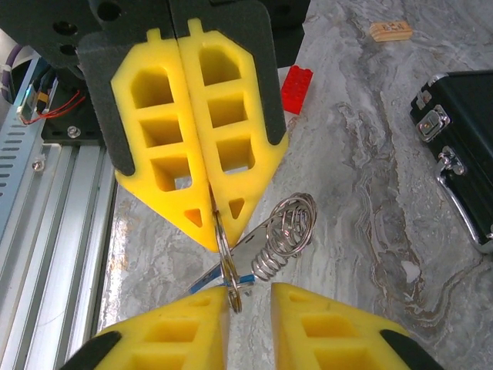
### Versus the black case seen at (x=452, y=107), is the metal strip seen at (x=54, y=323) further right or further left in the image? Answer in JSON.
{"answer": "left"}

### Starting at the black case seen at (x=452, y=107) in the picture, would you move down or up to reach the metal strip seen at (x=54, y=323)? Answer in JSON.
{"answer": "down"}

